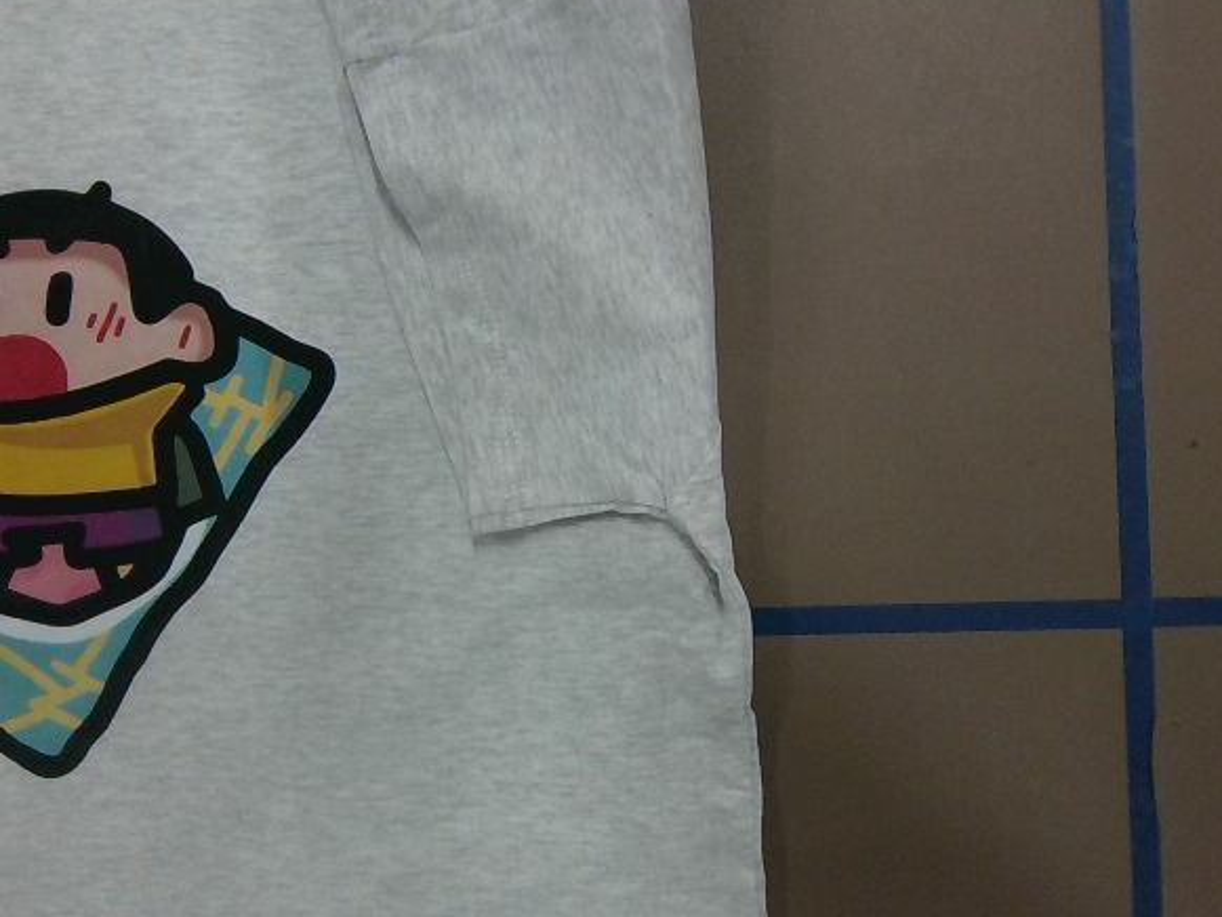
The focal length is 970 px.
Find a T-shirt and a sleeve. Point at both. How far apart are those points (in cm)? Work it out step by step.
T-shirt: pixel (375, 632), depth ~ 34.3 cm
Sleeve: pixel (520, 74), depth ~ 34.0 cm
Offset in the image plane ~ 20.2 cm
Depth offset = 34.3 - 34.0 = 0.3 cm
Distance = sqrt(offset in the image plane**2 + depth offset**2) = sqrt(20.2**2 + 0.3**2) = 20.2 cm
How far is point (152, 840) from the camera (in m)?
0.35
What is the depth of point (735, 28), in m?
0.34
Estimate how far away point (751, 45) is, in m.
0.34
